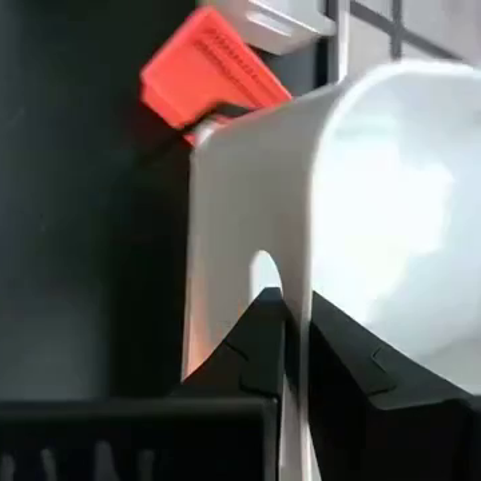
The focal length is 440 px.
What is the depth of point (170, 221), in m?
0.46
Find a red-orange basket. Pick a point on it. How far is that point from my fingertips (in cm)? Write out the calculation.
Where the fingertips would meet: pixel (298, 315), depth ≈ 10.9 cm
Red-orange basket: pixel (203, 71), depth ≈ 47.2 cm
Forward = object depth − fingertip depth = 47.2 − 10.9 = 36.3 cm
Right of the fingertips ≈ -6.7 cm
Down from the fingertips ≈ -20.3 cm
Straight-line distance = √(forward² + right² + down²) = √(36.3² + (-6.7)² + (-20.3)²) = 42.1 cm
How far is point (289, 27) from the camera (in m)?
0.49
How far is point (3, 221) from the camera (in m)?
0.38
